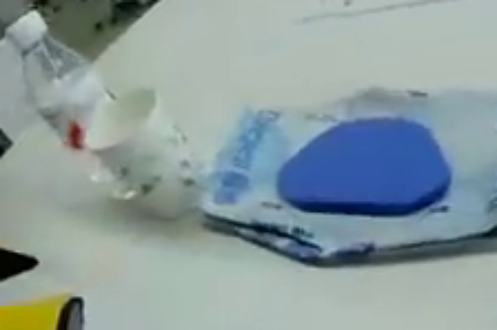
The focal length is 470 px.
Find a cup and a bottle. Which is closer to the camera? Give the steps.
Cup: at (140, 138), depth ≈ 29.7 cm
Bottle: at (67, 91), depth ≈ 33.2 cm
Compare the depths: 29.7 < 33.2
Answer: cup
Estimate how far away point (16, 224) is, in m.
0.440
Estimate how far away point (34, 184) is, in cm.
50.1
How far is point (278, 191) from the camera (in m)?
0.299
